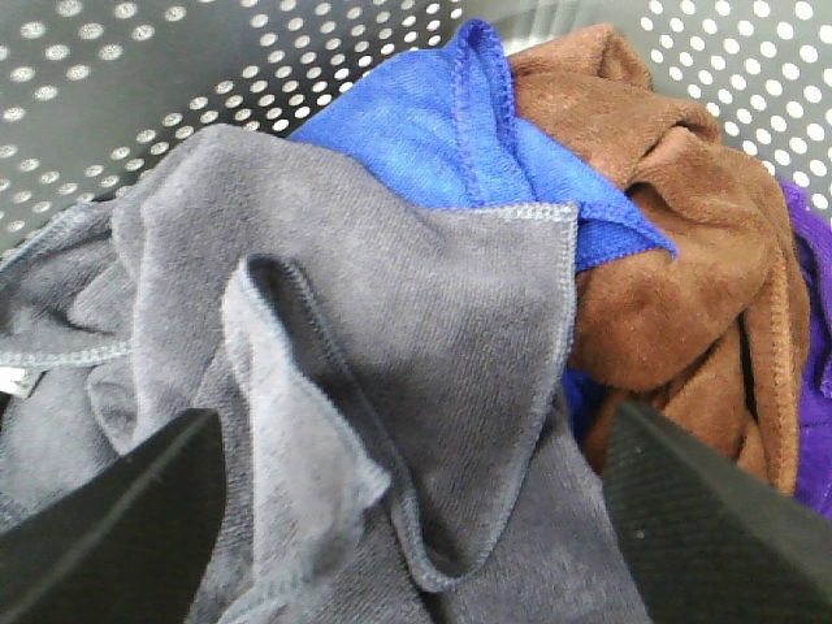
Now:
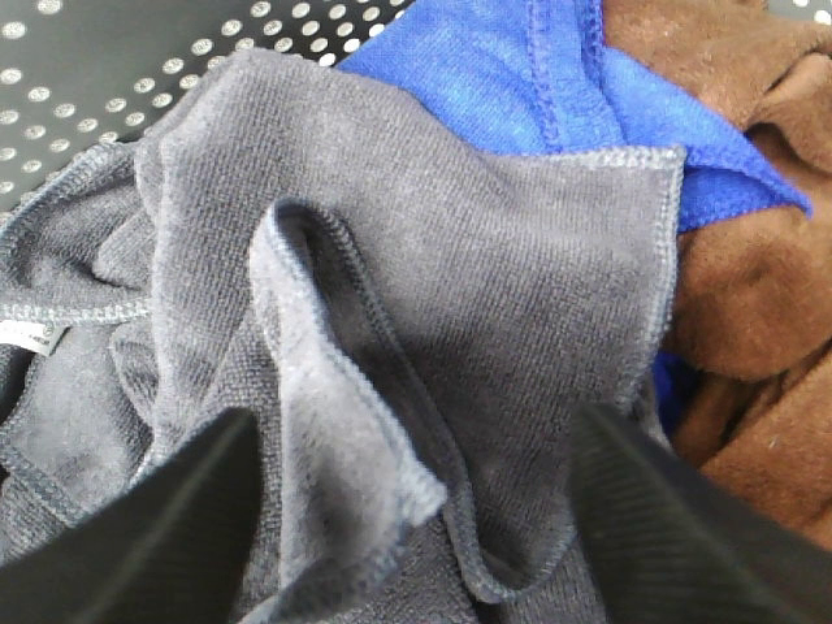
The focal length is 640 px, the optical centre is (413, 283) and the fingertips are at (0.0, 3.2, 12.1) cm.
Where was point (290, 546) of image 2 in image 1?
[262, 549]
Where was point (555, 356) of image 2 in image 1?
[482, 377]
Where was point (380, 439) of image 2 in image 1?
[339, 446]
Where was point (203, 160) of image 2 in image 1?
[180, 222]
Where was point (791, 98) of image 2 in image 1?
[659, 163]
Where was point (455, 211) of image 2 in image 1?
[396, 259]
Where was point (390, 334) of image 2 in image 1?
[343, 365]
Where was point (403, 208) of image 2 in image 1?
[352, 258]
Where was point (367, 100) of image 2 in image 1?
[320, 168]
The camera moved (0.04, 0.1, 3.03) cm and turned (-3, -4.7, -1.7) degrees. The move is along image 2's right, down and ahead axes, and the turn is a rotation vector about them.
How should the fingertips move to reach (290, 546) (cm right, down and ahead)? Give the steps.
Match in image 1: (262, 549)
Lens distortion: small
Corrected for the turn = (262, 549) rotated by (3, 4.7, 1.7) degrees = (312, 503)
Shift in y = 503 - 546 = -43 px
Pixels from centre = 503 - 283 = 220 px
Depth = (focal length · move down - pixels from centre · move ahead) / shift = (640 · 0.1 - 220 · 3.03) / (-43) = (64 - 666.6) / (-43) = -602.6 / (-43) = 14.0 cm
Right of the camera = (x - centre x) · depth / focal length = (290 - 413) · 14.0 / 640 = -2.7 cm
Down from the camera = (y - centre y) · depth / focal length = (546 - 283) · 14.0 / 640 = 5.8 cm
Offset = (right, down, depth) - fingertips = (-2.7, 5.8, 14.0) - (0.0, 3.2, 12.1) = (-2.7, 2.6, 1.9) cm
Between the fingers? no
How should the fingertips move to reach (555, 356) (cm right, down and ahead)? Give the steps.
Match in image 1: (482, 377)
Lens distortion: small
Corrected for the turn = (482, 377) rotated by (3, 4.7, 1.7) degrees = (533, 347)
Shift in x = 533 - 555 = -22 px
Pixels from centre = 533 - 413 = 120 px
Depth = (focal length · move right - pixels from centre · move ahead) / shift = (640 · 0.04 - 120 · 3.03) / (-22) = (25.6 - 363.6) / (-22) = -338 / (-22) = 15.4 cm
Right of the camera = (x - centre x) · depth / focal length = (555 - 413) · 15.4 / 640 = 3.4 cm
Down from the camera = (y - centre y) · depth / focal length = (356 - 283) · 15.4 / 640 = 1.8 cm
Offset = (right, down, depth) - fingertips = (3.4, 1.8, 15.4) - (0.0, 3.2, 12.1) = (3.4, -1.4, 3.3) cm
Between the fingers? no
